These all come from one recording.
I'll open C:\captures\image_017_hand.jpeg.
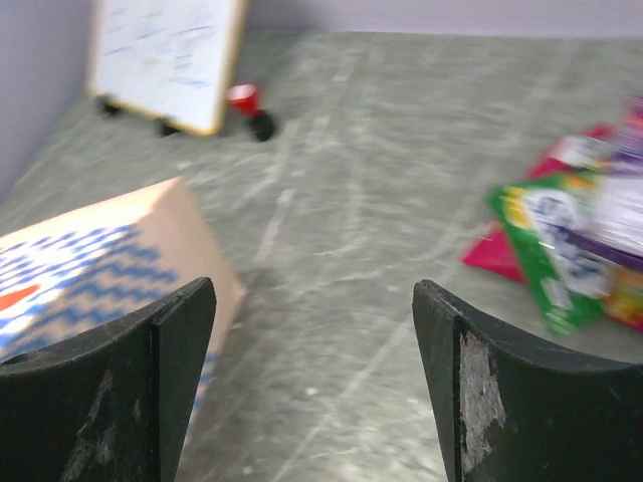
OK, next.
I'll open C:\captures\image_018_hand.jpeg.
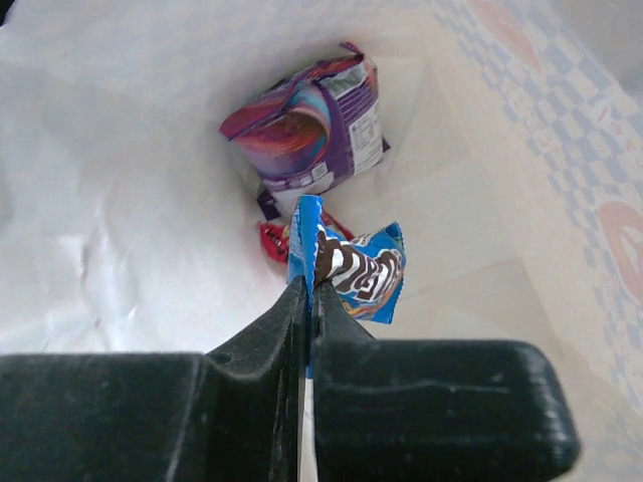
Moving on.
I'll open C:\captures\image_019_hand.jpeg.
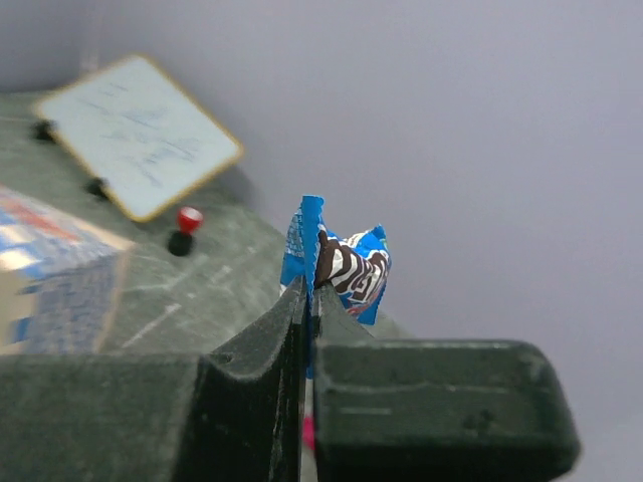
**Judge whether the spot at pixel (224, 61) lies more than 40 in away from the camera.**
No.

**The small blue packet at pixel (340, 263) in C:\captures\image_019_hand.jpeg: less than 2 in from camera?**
No.

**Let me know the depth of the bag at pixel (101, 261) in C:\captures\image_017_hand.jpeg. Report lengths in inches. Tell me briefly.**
Maybe 10.5 in.

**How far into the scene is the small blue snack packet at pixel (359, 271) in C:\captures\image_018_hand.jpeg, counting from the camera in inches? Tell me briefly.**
6.2 in, roughly.

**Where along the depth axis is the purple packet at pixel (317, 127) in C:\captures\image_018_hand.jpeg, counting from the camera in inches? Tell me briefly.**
About 10.5 in from the camera.

